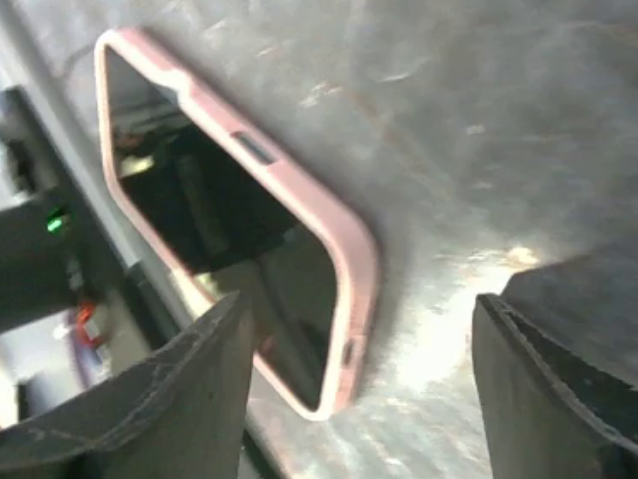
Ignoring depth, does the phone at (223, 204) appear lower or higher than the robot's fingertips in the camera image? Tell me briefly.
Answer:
In the camera image, the phone at (223, 204) appears higher than the robot's fingertips.
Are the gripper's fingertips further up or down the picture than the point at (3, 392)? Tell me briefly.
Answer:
In the picture, the gripper's fingertips appear further up.
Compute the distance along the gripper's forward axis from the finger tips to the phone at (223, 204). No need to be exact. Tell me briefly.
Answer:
About 6 centimeters along the axis.
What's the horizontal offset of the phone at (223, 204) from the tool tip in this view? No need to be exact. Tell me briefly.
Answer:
5 centimeters left.
